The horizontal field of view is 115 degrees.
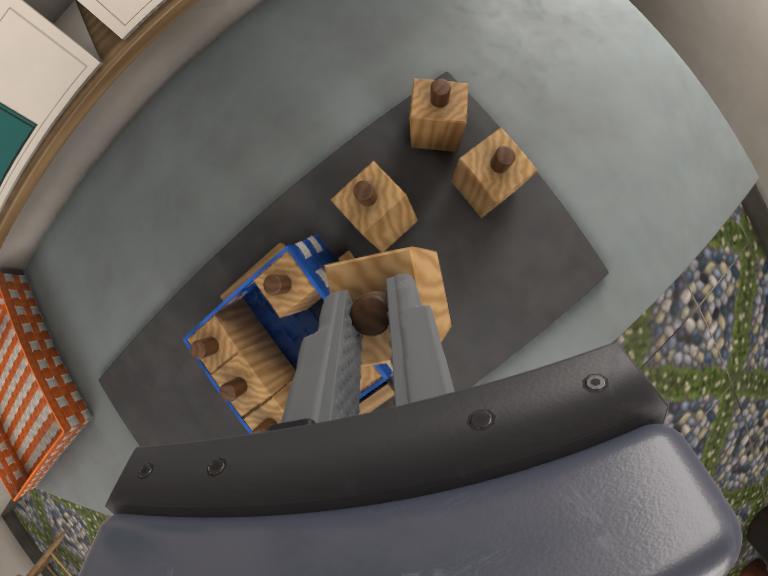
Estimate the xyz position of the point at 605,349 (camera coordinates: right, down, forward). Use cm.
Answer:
(4.1, 1.1, 6.2)

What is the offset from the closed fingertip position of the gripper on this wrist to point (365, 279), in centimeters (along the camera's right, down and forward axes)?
(-0.4, -1.0, 0.7)

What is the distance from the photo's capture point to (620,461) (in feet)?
0.136

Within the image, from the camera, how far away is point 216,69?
0.402 metres

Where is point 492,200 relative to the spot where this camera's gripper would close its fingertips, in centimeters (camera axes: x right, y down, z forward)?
(9.1, -7.7, 13.7)

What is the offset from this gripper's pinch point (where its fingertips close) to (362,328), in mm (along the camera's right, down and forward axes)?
(-4, 8, -17)

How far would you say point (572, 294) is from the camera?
36.2cm

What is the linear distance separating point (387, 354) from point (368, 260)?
41 mm

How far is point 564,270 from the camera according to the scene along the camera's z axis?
1.186 feet

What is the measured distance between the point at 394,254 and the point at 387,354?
43mm

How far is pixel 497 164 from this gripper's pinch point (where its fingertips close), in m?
0.177

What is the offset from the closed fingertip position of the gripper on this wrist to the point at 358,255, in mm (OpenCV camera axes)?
(-21, -39, 225)

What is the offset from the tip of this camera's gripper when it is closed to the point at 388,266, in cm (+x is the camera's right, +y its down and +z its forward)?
(0.6, -1.6, 0.6)

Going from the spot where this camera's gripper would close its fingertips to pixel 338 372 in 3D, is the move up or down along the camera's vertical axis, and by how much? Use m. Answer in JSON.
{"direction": "down", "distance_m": 0.017}

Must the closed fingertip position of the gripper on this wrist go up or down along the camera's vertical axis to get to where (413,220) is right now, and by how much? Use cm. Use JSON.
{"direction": "up", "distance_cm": 7.1}

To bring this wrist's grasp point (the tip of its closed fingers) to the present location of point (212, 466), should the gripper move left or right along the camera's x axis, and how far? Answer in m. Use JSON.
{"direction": "left", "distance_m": 0.029}

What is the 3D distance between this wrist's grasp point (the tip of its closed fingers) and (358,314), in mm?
18

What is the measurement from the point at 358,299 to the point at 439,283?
0.090 meters

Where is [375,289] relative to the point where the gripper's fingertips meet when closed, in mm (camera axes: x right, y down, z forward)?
(1, -6, 7)

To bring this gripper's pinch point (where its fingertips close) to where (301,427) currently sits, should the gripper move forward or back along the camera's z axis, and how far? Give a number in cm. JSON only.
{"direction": "back", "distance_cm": 8.7}
